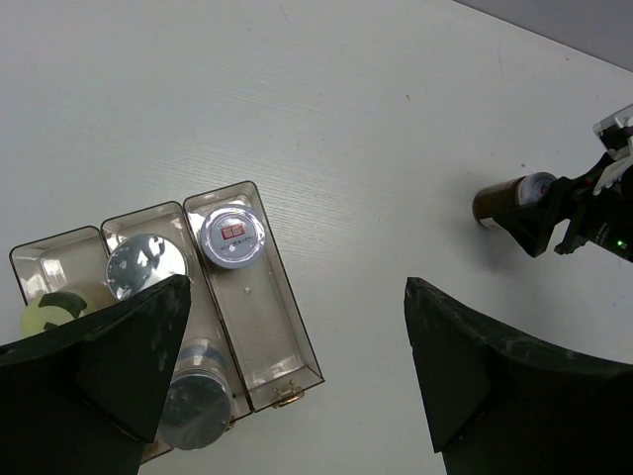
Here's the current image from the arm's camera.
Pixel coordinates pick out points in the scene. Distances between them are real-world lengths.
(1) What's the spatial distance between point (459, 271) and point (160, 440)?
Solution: About 41.4 cm.
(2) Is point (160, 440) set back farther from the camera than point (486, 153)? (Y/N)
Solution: N.
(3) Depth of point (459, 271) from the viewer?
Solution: About 53.3 cm.
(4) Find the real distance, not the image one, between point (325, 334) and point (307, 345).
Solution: About 2.7 cm.
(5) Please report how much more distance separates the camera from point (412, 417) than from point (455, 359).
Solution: About 40.2 cm.
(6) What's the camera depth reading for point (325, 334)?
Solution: About 47.8 cm.
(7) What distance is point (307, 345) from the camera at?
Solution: About 46.8 cm.
